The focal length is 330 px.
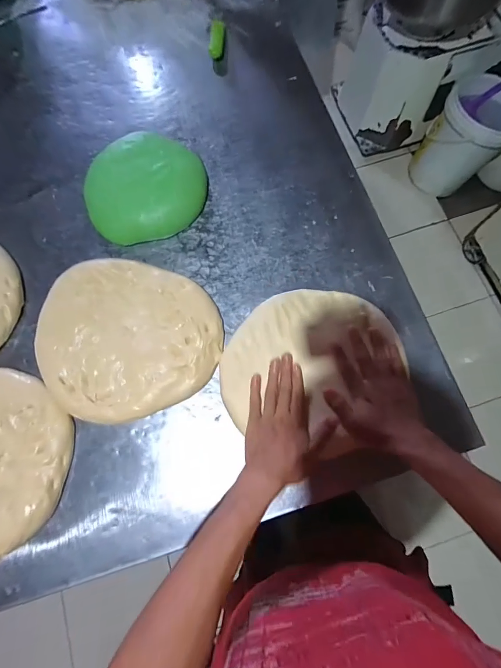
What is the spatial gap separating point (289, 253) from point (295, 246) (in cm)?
1.7

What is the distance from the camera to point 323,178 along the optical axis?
0.624 metres

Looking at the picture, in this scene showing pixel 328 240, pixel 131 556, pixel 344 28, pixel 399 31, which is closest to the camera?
pixel 131 556

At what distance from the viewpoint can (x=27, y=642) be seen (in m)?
1.223

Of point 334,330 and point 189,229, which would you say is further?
point 189,229

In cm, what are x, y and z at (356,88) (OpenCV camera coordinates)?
(48.6, -112.9, 151.3)

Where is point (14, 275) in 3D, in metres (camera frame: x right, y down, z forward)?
(-0.419, -0.104, 0.585)

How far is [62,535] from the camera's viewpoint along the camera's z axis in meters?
0.481

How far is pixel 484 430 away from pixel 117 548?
1.583 metres

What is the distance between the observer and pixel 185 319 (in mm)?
536

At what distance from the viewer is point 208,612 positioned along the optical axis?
12.11 inches

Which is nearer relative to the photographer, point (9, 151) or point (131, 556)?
point (131, 556)

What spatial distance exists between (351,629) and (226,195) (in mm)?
630

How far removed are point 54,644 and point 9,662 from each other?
17.1cm

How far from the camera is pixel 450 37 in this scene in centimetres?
123.4

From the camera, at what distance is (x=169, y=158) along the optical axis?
1.936 ft

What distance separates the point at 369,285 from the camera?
57.0 centimetres

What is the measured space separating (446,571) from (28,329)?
115.0cm

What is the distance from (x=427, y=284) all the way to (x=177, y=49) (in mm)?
1275

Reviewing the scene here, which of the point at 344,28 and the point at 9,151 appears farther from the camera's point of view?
the point at 344,28

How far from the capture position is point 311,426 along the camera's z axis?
1.548 feet

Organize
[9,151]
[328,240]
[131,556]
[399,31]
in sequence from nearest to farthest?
1. [131,556]
2. [328,240]
3. [9,151]
4. [399,31]

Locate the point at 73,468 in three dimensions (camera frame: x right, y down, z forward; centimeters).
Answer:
(-27.5, 20.8, 51.0)
